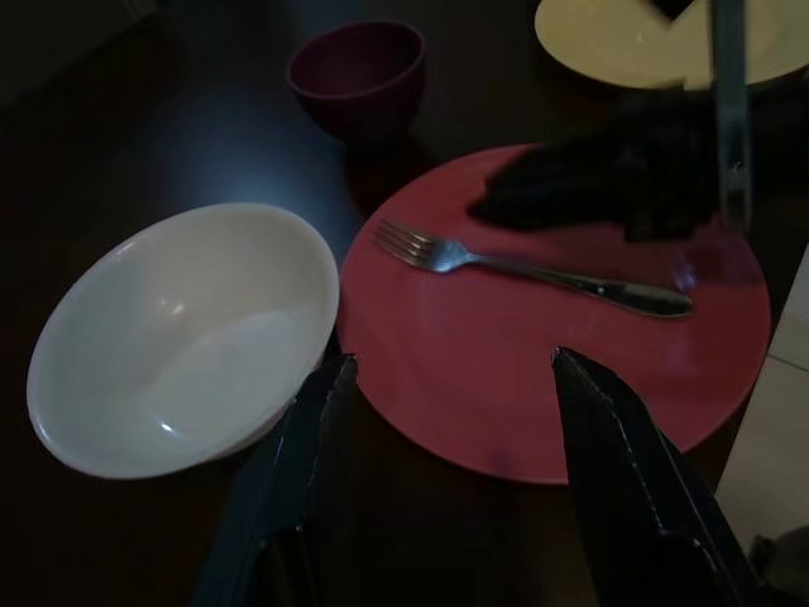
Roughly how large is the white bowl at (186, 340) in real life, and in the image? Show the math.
Real size ≈ 15.3 cm
Endpoints: (28, 406), (338, 277)
Size in pixels = sqrt((338 - 28)^2 + (406 - 277)^2) = 336 px
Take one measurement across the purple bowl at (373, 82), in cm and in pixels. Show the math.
Real size ≈ 9.2 cm
Endpoints: (288, 82), (424, 82)
Size in pixels = 424 - 288 = 136 px
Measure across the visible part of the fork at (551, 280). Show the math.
Real size ≈ 17.0 cm
Endpoints: (373, 237), (687, 313)
Size in pixels = sqrt((687 - 373)^2 + (313 - 237)^2) = 323 px
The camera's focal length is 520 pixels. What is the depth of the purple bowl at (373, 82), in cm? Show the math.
Distance = focal length * real size / size in pixels = 520 * 9.2 / 136 = 35.2 cm
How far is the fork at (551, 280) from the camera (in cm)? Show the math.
Distance = focal length * real size / size in pixels = 520 * 17.0 / 323 = 27.4 cm
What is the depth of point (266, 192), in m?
0.368
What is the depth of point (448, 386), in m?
0.246
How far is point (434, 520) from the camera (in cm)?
21.8
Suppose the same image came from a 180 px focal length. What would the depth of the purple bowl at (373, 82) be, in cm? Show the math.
Distance = focal length * real size / size in pixels = 180 * 9.2 / 136 = 12.2 cm
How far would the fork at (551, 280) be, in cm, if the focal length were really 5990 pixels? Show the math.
Distance = focal length * real size / size in pixels = 5990 * 17.0 / 323 = 315.3 cm
